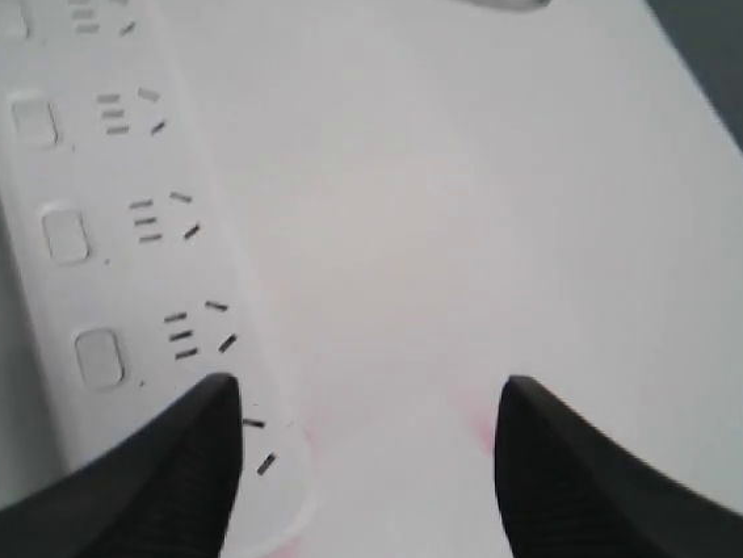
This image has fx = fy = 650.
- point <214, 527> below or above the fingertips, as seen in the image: below
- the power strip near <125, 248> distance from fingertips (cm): 13.9
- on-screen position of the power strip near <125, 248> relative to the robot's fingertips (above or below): above
